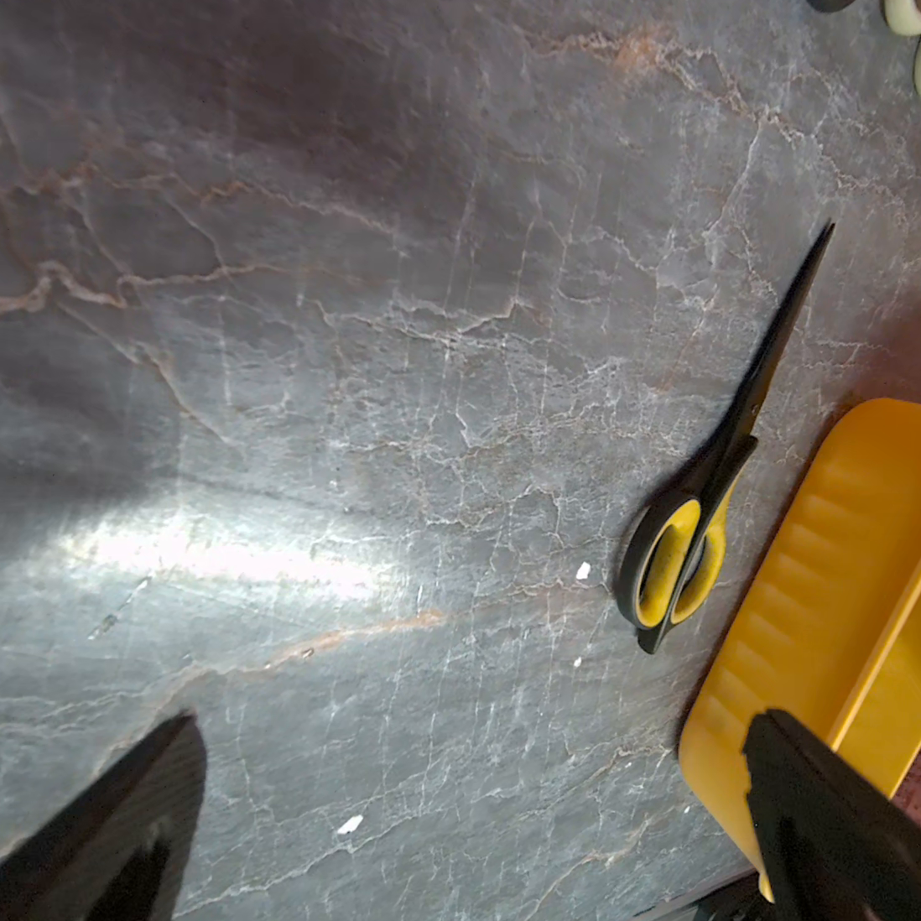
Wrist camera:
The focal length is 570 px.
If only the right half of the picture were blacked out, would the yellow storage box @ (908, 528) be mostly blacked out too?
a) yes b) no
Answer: a)
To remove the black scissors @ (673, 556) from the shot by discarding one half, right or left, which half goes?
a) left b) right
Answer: b)
